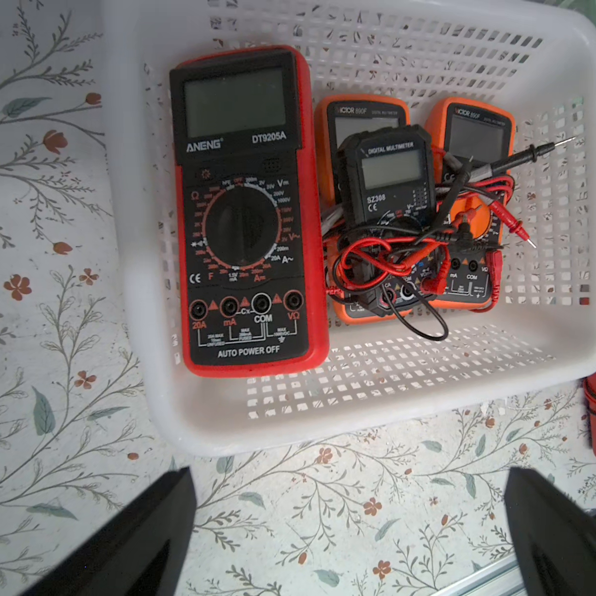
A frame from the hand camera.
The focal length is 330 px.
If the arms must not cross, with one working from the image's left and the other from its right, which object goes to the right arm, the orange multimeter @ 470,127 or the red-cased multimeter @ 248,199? the orange multimeter
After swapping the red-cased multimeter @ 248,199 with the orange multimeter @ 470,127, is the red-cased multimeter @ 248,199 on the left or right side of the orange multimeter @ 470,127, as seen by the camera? right
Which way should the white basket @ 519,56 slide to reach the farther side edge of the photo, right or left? left
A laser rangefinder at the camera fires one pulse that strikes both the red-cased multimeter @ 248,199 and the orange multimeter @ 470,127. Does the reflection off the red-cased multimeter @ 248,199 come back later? no
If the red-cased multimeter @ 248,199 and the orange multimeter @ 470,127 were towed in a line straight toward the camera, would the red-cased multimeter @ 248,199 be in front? yes
